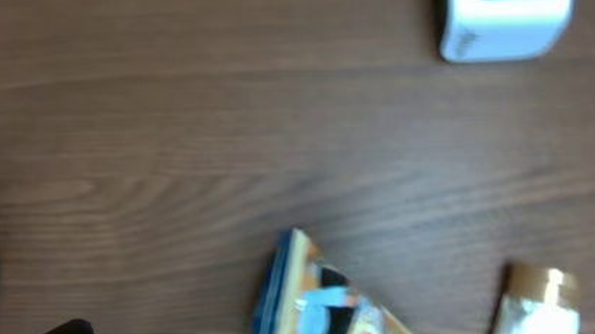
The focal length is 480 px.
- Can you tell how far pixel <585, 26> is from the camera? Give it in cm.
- 38.9 centimeters
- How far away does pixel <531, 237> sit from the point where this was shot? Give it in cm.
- 35.8 centimeters
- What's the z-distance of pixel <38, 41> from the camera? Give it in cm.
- 43.5 centimeters
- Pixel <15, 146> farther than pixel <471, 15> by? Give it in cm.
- 7.9 centimeters
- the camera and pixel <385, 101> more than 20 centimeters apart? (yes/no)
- yes
